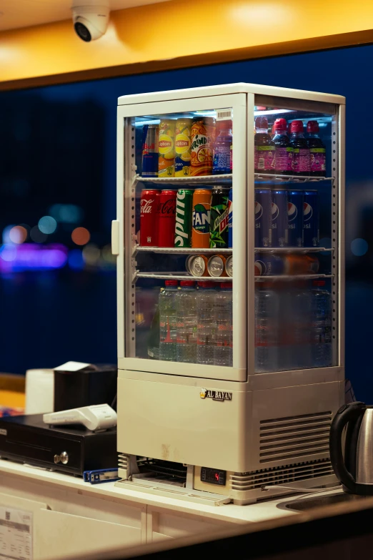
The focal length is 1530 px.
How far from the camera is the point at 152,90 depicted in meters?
7.34

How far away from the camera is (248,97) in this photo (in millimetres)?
4867

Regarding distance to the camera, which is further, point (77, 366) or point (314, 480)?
point (77, 366)

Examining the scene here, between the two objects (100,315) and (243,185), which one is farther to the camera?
(100,315)

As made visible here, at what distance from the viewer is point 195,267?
535cm

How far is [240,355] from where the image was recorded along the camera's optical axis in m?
4.87

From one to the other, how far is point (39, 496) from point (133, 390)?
0.67 meters

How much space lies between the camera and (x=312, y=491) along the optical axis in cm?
512

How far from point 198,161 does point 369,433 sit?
44.2 inches

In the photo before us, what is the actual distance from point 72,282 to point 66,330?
0.89ft

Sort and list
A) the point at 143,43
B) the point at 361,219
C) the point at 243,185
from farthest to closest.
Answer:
the point at 143,43 > the point at 361,219 > the point at 243,185

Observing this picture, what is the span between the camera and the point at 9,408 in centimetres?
831

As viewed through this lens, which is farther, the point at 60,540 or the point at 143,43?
the point at 143,43

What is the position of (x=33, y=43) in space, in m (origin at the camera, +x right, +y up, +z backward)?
(-0.82, 1.27, -8.26)

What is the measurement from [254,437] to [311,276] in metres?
0.71

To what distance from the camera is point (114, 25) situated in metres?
7.51

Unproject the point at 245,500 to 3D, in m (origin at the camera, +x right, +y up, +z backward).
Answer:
(0.19, -0.70, -4.82)

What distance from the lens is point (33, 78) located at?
8.33m

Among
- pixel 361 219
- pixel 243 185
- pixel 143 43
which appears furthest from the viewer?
pixel 143 43

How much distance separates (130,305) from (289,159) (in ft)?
2.70

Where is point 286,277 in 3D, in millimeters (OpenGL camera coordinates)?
(342, 10, -5207)

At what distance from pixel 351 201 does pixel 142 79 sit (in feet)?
5.73

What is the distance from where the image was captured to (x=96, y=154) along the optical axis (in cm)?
793
